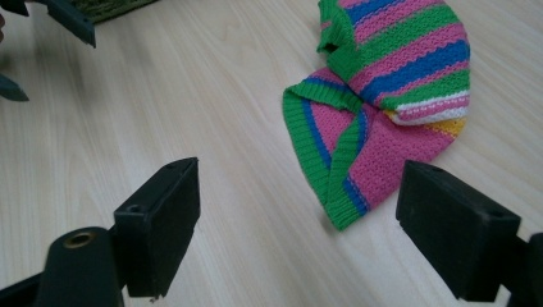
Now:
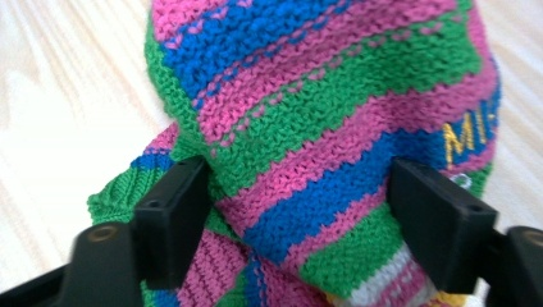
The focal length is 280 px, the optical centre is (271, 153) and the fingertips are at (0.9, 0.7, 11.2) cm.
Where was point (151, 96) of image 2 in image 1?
[305, 53]
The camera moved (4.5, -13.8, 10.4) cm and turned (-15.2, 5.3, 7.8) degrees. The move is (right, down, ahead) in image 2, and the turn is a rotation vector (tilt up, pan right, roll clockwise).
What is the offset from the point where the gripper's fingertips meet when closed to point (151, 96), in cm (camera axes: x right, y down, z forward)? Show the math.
Match in image 1: (305, 53)
Lens distortion: small
Corrected for the turn = (305, 53) rotated by (15.2, -5.3, -7.8) degrees = (261, -44)
Shift in y = -44 - 96 = -140 px
Pixels from centre = -44 - 153 = -197 px
Depth = (focal length * move down - pixels from centre * move ahead) / shift = (280 * (-13.8) - (-197) * 10.4) / (-140) = (-3864 - (-2048.8)) / (-140) = -1815.2 / (-140) = 13.0 cm
Right of the camera = (x - centre x) * depth / focal length = (151 - 271) * 13.0 / 280 = -5.6 cm
Down from the camera = (y - centre y) * depth / focal length = (96 - 153) * 13.0 / 280 = -2.6 cm
Offset = (right, down, depth) - fingertips = (-5.6, -2.6, 13.0) - (0.9, 0.7, 11.2) = (-6.5, -3.3, 1.8) cm
Would the fingertips close on that exact spot? no
